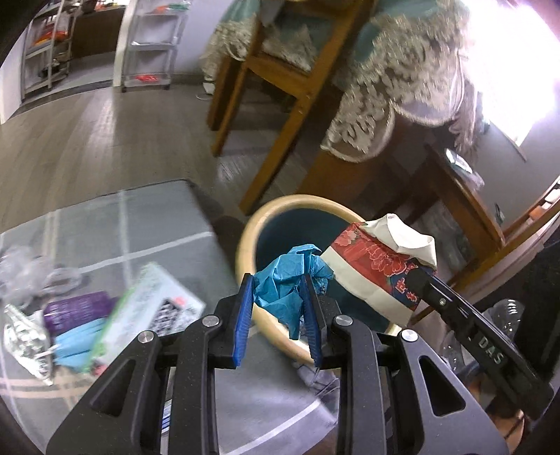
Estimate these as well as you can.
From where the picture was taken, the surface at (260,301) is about 118 mm away.
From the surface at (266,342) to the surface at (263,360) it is 21 mm.
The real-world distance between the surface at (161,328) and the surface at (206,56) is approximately 947 mm.
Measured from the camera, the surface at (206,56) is 635 mm away.
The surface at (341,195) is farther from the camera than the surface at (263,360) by 228 mm.
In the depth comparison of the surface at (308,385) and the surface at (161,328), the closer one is the surface at (161,328).
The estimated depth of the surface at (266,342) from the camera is 206 mm.
